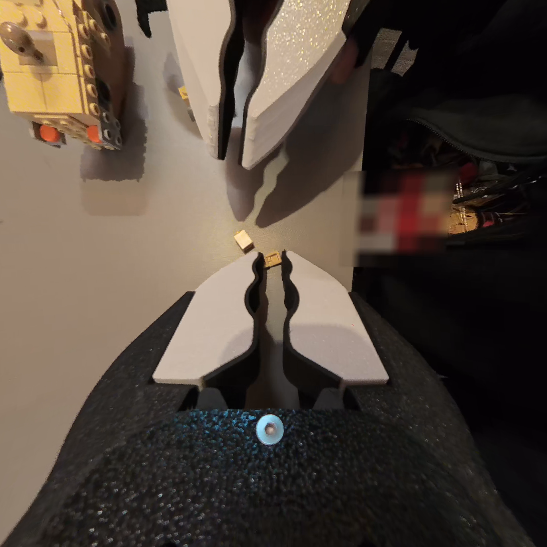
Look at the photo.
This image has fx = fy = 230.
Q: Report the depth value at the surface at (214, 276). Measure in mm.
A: The depth of the surface at (214, 276) is 104 mm.
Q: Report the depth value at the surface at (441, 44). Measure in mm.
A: The depth of the surface at (441, 44) is 210 mm.
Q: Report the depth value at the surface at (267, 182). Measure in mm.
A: The depth of the surface at (267, 182) is 153 mm.
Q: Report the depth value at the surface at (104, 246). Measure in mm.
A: The depth of the surface at (104, 246) is 143 mm.
